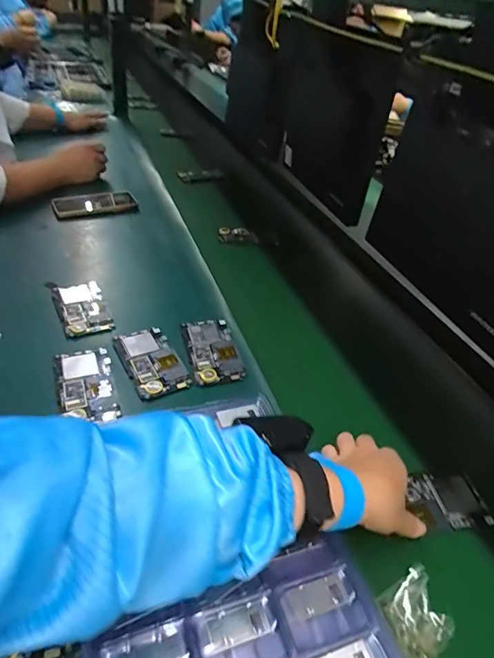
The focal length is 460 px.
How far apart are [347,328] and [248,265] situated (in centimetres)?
24.2

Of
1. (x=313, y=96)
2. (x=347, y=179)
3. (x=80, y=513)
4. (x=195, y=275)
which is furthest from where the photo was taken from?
(x=313, y=96)

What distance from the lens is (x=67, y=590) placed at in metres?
0.233

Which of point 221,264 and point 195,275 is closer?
point 195,275

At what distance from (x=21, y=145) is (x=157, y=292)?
2.245ft

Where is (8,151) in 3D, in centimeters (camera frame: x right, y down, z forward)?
(-55.1, -41.1, 106.0)

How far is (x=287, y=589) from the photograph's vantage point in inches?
13.85

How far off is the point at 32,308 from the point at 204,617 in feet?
1.663

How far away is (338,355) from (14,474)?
791 mm

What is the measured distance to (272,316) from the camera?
3.174 ft

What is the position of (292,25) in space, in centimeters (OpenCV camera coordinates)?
(9.1, -60.9, 91.9)

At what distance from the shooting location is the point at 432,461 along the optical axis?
0.853 meters

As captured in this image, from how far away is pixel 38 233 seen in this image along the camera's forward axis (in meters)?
0.881

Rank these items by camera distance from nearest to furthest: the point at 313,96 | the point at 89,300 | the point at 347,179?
the point at 89,300 < the point at 347,179 < the point at 313,96

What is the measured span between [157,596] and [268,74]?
3.948 ft

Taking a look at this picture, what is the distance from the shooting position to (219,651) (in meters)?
0.321

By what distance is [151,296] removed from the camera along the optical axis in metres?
0.759

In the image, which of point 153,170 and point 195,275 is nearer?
point 195,275

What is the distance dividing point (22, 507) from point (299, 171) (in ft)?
3.242

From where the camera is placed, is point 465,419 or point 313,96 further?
point 313,96

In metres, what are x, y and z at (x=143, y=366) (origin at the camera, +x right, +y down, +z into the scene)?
(-0.133, 0.048, 0.586)

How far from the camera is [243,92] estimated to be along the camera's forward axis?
1.304m

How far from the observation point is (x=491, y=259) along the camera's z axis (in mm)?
584
